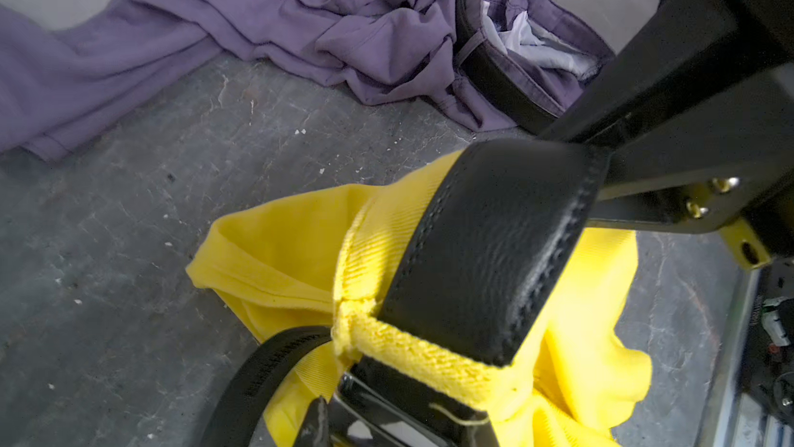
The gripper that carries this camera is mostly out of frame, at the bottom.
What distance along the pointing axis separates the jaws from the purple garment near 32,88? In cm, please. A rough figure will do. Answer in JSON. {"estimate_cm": 24}
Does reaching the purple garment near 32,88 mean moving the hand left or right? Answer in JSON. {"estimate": "left"}
